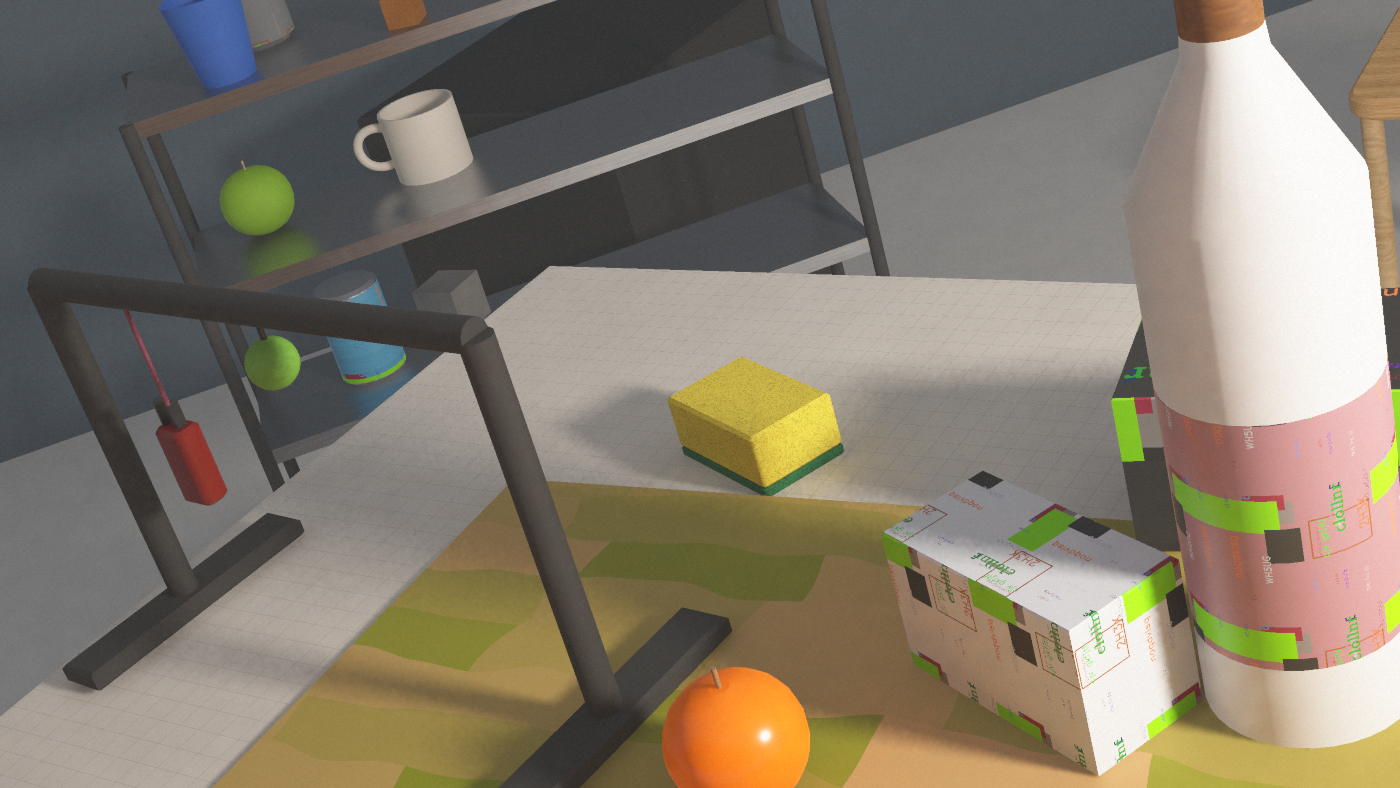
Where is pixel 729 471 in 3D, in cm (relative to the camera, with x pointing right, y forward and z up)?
(1.7, 108.5, -4.4)

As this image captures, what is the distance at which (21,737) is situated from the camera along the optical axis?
3.420ft

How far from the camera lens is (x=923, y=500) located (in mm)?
1016

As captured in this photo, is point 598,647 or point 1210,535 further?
point 598,647

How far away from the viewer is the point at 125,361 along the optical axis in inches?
143.85

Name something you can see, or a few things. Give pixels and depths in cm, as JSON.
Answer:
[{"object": "ball", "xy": [272, 363], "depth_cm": 90.7}, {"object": "bottle", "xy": [1271, 387], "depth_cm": 69.5}]

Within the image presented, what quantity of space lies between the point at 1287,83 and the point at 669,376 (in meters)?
0.604

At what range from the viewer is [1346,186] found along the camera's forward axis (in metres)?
0.673

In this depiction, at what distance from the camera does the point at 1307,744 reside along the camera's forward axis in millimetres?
773

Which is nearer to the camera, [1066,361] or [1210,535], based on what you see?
[1210,535]

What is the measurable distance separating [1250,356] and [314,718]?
20.64 inches

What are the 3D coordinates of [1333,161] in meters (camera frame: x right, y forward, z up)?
(0.224, 0.673, 0.082)

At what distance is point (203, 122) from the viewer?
3.513 meters

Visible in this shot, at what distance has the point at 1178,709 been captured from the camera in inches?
31.78

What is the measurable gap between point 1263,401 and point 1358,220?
73mm

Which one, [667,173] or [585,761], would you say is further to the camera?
[667,173]

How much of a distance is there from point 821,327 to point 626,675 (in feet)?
1.223

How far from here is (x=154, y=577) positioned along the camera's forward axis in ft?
10.170
